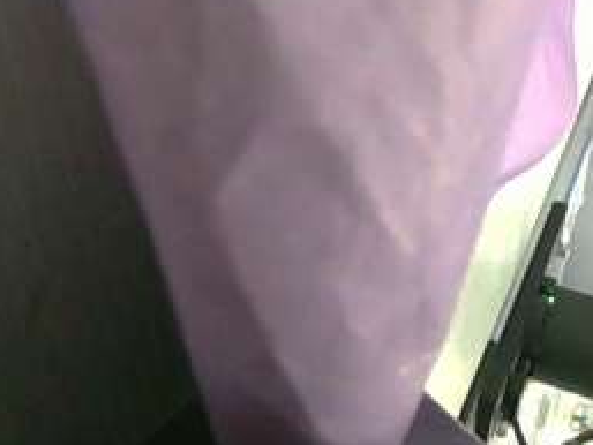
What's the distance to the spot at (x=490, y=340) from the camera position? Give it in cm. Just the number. 48.6
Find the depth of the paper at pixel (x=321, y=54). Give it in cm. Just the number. 5.9
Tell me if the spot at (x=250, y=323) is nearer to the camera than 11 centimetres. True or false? true
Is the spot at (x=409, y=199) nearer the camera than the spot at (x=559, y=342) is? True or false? true
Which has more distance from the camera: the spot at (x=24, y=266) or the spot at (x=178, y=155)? spot at (x=24, y=266)
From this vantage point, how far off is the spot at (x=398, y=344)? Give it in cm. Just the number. 7.6
